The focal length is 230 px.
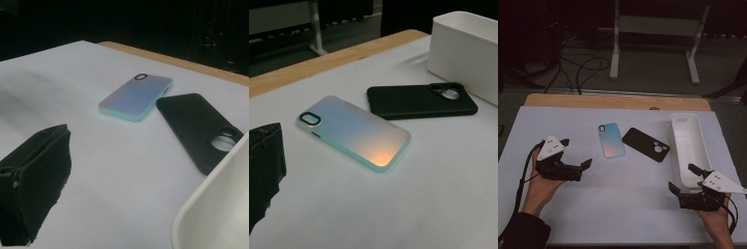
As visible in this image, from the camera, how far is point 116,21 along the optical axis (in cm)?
154.2

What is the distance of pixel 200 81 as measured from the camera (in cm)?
42.2

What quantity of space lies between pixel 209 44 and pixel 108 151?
1.743 metres

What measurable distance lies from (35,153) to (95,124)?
25.1cm

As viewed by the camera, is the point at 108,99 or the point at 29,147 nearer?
the point at 29,147

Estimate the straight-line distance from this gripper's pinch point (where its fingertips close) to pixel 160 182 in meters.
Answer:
0.131

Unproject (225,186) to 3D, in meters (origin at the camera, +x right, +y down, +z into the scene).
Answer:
(0.064, 0.039, 0.137)

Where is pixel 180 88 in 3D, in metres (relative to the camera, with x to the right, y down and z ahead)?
(0.102, -0.064, 0.399)

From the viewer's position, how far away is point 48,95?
0.400m

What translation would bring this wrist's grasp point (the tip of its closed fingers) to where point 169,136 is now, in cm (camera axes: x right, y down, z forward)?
(4.1, 0.9, 17.8)

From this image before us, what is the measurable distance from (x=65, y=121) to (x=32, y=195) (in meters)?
0.268

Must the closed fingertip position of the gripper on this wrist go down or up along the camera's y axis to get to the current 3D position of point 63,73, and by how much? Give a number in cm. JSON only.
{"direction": "up", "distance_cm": 11.4}

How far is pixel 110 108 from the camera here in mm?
339

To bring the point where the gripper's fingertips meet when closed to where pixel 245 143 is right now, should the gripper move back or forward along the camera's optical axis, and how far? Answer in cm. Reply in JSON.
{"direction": "forward", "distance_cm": 2.4}

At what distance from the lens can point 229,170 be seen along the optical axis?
5.15 inches

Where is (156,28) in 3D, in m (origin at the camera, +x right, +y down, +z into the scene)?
(0.215, -0.649, 1.506)

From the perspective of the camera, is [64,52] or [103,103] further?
[64,52]

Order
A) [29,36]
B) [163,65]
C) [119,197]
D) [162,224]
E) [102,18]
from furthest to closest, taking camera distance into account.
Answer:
[102,18] → [29,36] → [163,65] → [119,197] → [162,224]

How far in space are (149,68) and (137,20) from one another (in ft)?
3.842

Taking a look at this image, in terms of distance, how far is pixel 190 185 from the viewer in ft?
0.732

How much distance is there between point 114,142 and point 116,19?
144.9 centimetres

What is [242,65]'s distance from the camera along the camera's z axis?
1.728 m

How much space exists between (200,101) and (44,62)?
380 millimetres

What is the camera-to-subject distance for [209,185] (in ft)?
0.359

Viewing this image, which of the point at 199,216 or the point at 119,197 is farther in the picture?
the point at 119,197

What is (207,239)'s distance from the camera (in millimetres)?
154

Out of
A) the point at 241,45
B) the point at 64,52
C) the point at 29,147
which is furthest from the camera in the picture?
the point at 241,45
